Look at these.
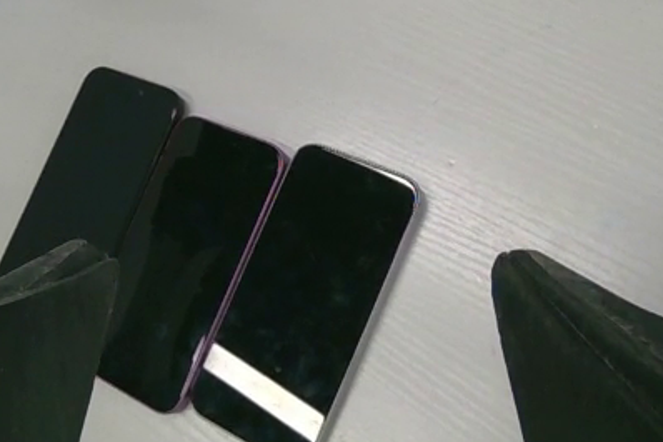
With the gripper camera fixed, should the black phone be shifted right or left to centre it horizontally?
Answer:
Right
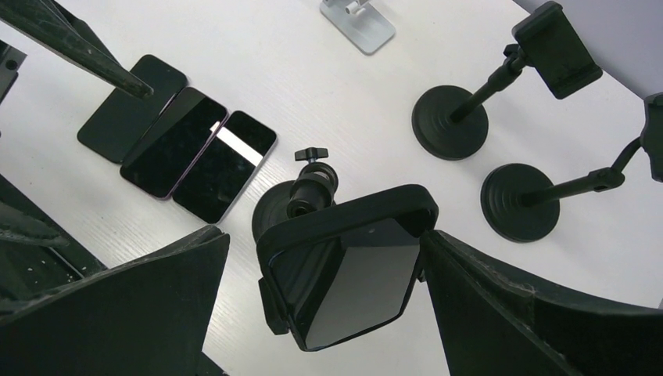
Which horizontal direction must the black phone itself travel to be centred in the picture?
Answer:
Right
